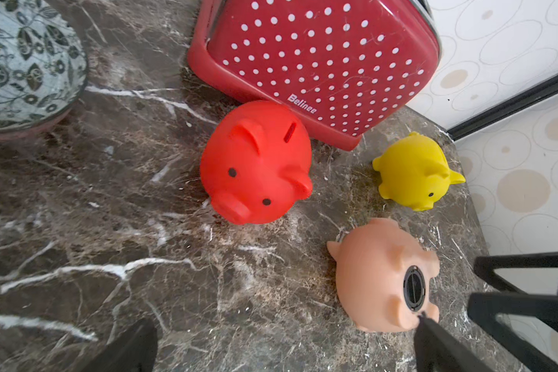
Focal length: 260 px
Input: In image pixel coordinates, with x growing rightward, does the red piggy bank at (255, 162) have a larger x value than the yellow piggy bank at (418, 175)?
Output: no
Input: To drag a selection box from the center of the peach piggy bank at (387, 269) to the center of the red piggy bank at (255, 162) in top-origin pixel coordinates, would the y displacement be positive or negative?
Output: negative
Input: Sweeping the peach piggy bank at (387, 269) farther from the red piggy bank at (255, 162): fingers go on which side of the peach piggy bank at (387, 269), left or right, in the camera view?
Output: left
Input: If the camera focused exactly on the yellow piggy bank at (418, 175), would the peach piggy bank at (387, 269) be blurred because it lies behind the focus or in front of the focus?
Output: in front of the focus
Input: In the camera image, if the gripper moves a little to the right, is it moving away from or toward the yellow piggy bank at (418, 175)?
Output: toward
